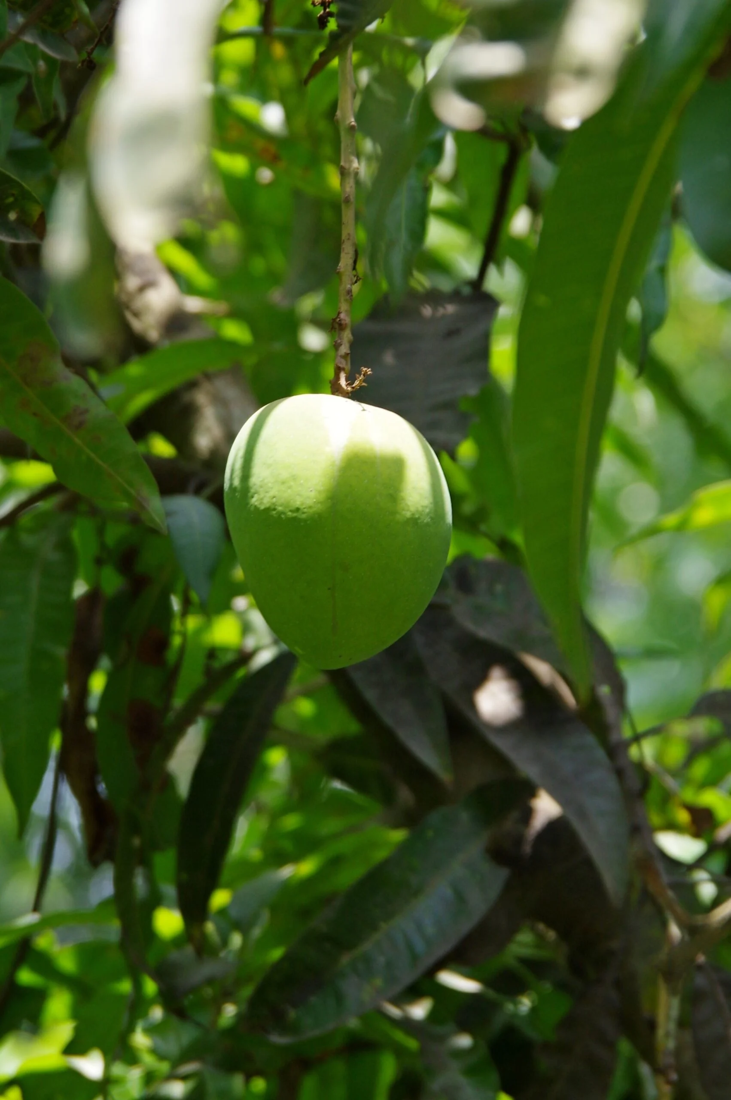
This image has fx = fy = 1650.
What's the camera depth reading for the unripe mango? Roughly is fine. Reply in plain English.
That's 552 millimetres.
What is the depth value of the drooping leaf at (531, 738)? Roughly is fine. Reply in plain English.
It's 781 millimetres away.
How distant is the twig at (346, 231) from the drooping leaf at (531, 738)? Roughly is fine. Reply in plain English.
roughly 309 millimetres
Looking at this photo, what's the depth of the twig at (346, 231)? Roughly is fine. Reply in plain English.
The twig at (346, 231) sits about 559 millimetres away.
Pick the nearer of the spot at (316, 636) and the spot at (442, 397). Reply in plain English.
The spot at (316, 636) is nearer the lens.
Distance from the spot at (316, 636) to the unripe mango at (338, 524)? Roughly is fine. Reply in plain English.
About 42 millimetres.
